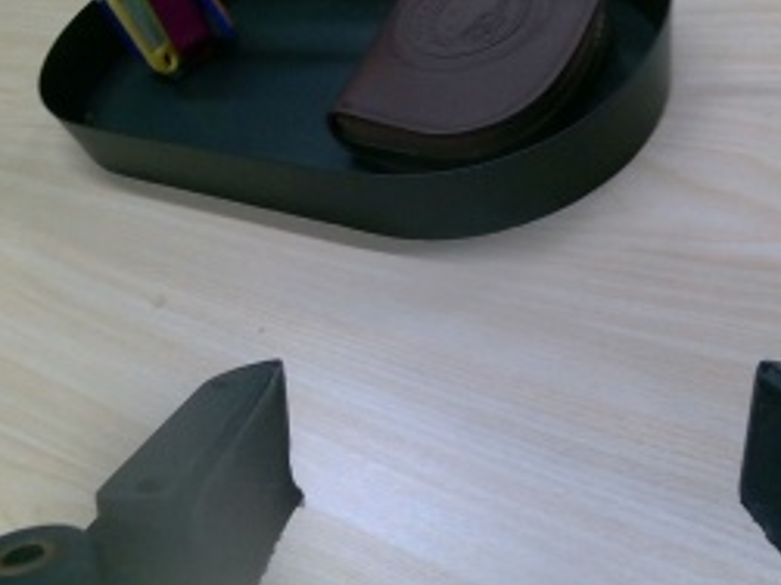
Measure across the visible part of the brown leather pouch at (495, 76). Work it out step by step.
True size ≈ 8.6 cm
Opposite edges: (353, 76), (589, 76)
Apparent size = 589 − 353 = 236 px
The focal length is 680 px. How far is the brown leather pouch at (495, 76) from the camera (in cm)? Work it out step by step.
Distance from the camera = focal length × true size / apparent size = 680 × 8.6 / 236 = 24.8 cm
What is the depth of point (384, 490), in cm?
18.7
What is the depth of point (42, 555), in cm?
6.5
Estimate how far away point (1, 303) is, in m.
0.276
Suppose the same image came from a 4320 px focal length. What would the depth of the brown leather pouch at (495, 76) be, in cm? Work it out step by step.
Distance from the camera = focal length × true size / apparent size = 4320 × 8.6 / 236 = 157.4 cm
